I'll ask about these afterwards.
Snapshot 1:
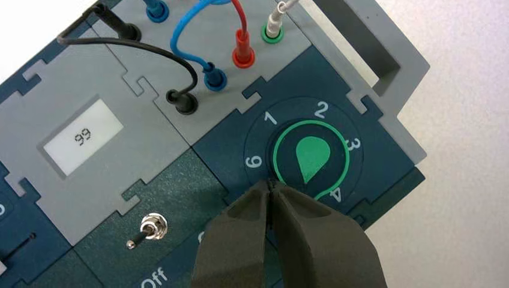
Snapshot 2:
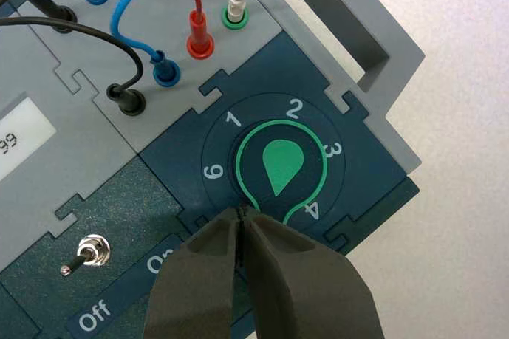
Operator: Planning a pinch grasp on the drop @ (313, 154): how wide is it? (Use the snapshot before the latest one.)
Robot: Roughly 0.017 m.
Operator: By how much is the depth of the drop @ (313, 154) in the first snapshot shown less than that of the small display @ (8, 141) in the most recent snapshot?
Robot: 0.021 m.
